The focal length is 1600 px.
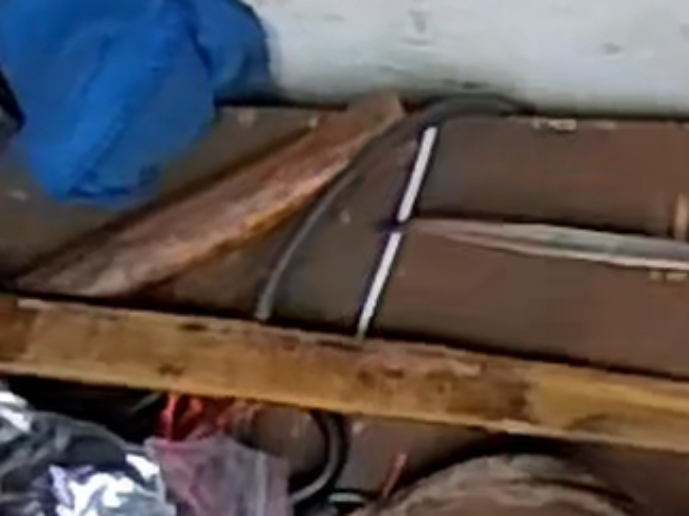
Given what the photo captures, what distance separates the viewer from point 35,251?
52.6 centimetres

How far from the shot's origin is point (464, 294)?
502 millimetres

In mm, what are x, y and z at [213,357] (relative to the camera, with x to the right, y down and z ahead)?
(-37, 29, 478)

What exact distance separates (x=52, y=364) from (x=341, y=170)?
103mm

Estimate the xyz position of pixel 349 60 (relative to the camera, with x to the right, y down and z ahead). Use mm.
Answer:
(2, -68, 554)

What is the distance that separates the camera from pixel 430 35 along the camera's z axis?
526 millimetres

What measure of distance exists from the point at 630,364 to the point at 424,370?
6.4cm

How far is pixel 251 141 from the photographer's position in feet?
1.709

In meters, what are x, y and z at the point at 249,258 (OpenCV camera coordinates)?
(-0.029, 0.000, 0.514)

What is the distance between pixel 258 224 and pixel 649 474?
142mm

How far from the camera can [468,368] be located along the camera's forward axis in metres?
0.478

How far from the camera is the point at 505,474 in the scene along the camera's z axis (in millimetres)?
462

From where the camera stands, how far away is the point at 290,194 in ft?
1.651

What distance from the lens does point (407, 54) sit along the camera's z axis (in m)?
0.541

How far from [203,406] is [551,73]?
0.527 feet

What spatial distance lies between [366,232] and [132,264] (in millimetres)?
72

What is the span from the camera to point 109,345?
48.1cm

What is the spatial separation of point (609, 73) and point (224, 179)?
13.1 cm
